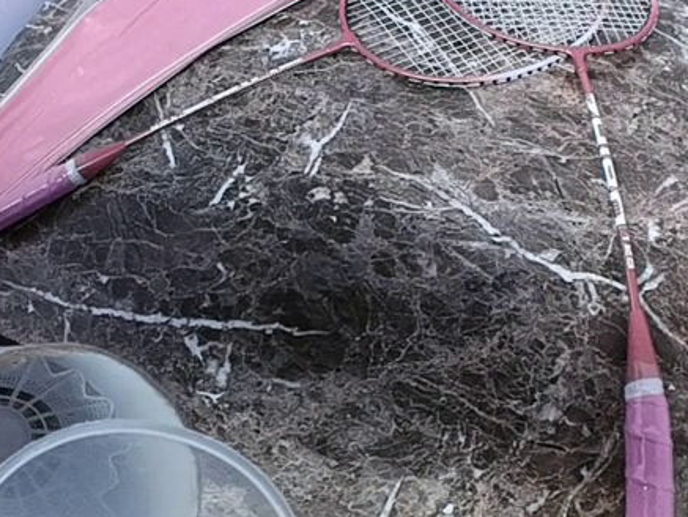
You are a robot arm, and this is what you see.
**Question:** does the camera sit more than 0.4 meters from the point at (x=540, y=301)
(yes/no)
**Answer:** no

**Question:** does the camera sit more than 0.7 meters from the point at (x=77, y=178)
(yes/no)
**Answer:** no

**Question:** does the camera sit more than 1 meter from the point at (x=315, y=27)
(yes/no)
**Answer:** no

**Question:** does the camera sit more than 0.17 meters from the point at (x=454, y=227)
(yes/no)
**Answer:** yes

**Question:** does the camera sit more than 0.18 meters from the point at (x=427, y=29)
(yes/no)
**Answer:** yes

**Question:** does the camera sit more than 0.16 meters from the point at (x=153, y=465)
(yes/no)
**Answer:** no

